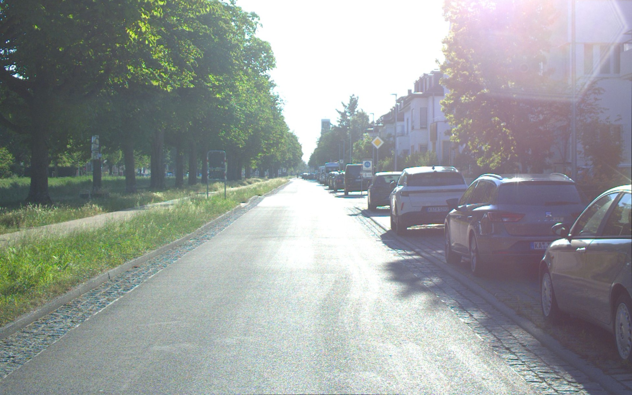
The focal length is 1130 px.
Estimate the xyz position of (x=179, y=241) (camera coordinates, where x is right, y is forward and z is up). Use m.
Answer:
(-2.73, 22.89, -0.98)

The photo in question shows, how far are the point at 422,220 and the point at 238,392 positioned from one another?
1913 centimetres

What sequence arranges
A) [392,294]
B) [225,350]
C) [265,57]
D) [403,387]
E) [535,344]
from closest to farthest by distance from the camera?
[403,387] → [225,350] → [535,344] → [392,294] → [265,57]

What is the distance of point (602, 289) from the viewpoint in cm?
922

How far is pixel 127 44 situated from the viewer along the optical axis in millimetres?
33093

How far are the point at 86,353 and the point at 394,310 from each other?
3.93m

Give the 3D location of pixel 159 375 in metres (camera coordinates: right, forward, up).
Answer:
(-1.13, 8.24, -1.32)

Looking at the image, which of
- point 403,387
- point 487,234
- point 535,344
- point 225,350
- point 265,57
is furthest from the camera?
point 265,57

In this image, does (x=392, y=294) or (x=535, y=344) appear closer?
(x=535, y=344)

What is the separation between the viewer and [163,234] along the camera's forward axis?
2261 cm

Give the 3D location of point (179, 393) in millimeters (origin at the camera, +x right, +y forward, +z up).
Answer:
(-896, 7538, -1328)

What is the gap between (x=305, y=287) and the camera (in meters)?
14.0

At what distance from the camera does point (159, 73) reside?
40.2 m

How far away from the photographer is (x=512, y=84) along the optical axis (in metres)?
39.8

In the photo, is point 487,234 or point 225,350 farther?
point 487,234

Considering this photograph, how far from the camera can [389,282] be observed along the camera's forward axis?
586 inches

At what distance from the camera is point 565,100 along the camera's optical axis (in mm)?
35233

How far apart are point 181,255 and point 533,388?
12526 mm

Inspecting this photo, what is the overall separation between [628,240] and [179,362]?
3582 millimetres

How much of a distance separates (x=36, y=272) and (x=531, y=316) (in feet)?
18.7

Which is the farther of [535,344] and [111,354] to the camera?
[535,344]

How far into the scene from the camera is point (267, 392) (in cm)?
758

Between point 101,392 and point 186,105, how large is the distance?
1950 inches
